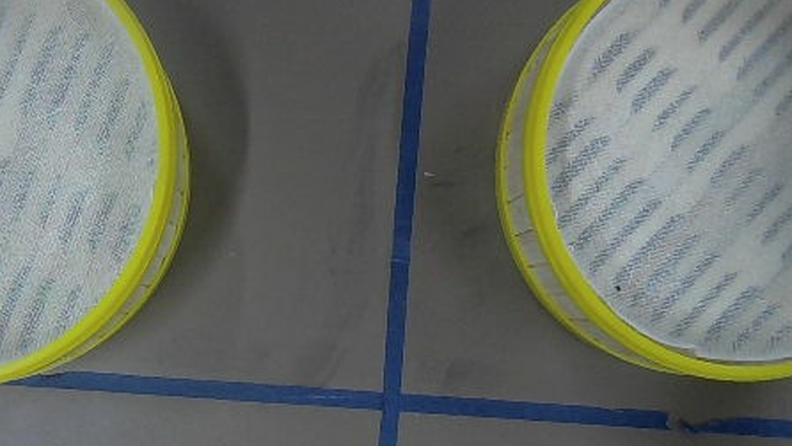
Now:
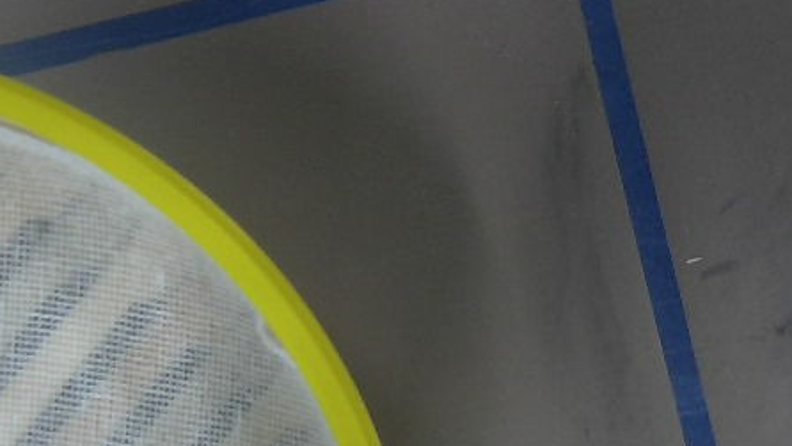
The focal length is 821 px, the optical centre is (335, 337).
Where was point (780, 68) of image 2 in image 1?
[516, 81]
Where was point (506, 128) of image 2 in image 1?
[345, 62]
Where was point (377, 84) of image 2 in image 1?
[280, 13]
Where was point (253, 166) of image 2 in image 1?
[194, 35]
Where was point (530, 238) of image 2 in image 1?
[338, 129]
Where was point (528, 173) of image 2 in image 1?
[349, 92]
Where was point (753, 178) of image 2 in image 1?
[479, 139]
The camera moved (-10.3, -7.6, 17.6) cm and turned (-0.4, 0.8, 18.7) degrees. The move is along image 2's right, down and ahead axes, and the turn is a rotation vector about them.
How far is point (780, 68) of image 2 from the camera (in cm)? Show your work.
In image 1: (516, 81)
Lens distortion: small
Corrected for the turn = (516, 81) rotated by (0.4, -0.8, -18.7) degrees = (412, 33)
Parallax in x = 412 − 780 = -368 px
Pixels from centre = 412 − 335 = 77 px
Depth = (focal length × move right − pixels from centre × move ahead) / parallax = (821 × (-10.3) − 77 × 17.6) / (-368) = (-8456.3 − 1355.2) / (-368) = -9811.5 / (-368) = 26.7 cm
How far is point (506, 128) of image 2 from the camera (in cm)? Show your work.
In image 1: (345, 62)
Lens distortion: small
Corrected for the turn = (345, 62) rotated by (0.4, -0.8, -18.7) degrees = (244, 69)
Parallax in x = 244 − 506 = -262 px
Pixels from centre = 244 − 335 = -91 px
Depth = (focal length × move right − pixels from centre × move ahead) / parallax = (821 × (-10.3) − (-91) × 17.6) / (-262) = (-8456.3 − (-1601.6)) / (-262) = -6854.7 / (-262) = 26.2 cm
